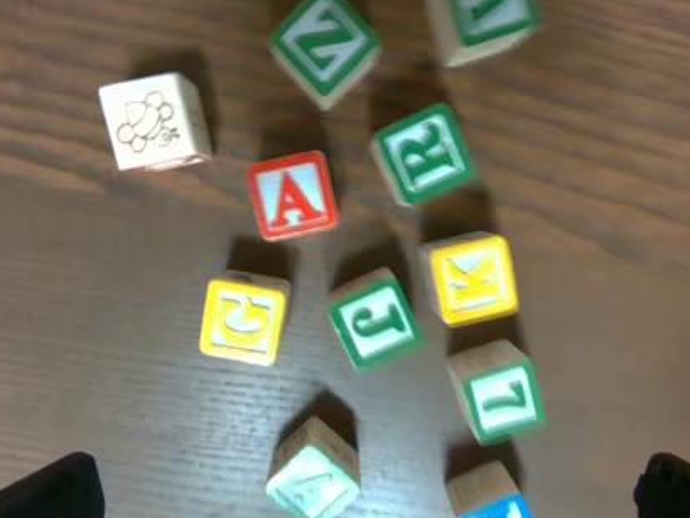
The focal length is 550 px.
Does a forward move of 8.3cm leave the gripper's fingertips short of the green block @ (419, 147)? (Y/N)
Y.
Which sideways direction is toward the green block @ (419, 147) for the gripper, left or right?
right
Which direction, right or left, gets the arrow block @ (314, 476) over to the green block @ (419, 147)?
right
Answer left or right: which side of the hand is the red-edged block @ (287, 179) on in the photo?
left
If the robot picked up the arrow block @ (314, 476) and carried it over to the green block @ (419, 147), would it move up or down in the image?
up
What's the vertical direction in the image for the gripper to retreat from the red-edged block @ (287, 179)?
down
